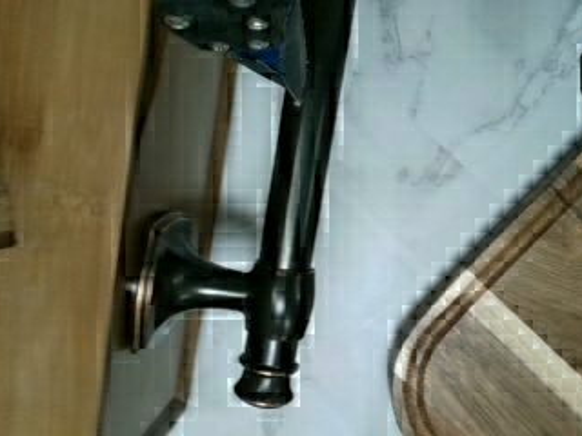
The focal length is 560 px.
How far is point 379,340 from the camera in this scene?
298mm

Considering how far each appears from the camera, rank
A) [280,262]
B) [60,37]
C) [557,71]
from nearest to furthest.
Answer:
[60,37]
[280,262]
[557,71]

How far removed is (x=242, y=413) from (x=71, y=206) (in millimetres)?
179

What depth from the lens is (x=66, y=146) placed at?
173 mm

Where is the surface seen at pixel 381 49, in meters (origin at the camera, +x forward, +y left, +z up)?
(0.285, -0.046, 0.086)

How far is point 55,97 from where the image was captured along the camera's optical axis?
0.561 feet

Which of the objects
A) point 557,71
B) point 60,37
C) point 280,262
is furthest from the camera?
point 557,71

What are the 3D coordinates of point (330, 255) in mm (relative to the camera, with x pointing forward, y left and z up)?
(297, -21, -20)

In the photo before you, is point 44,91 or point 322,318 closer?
point 44,91

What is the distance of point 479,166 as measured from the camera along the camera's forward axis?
0.929ft

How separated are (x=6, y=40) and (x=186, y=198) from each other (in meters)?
0.096

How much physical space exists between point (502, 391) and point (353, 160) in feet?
0.459

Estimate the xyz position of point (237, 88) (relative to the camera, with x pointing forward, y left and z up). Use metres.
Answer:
(0.290, 0.027, 0.067)

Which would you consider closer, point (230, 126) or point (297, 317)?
point (297, 317)

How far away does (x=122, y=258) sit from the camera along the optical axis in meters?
0.182

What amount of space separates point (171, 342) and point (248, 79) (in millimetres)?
135

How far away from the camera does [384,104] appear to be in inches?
11.29

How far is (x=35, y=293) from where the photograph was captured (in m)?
0.179

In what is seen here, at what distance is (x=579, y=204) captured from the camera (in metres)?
0.266

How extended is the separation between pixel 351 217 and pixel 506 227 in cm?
7.8

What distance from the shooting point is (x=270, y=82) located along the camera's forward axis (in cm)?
28.9

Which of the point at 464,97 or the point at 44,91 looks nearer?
the point at 44,91

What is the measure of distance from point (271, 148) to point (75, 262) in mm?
137
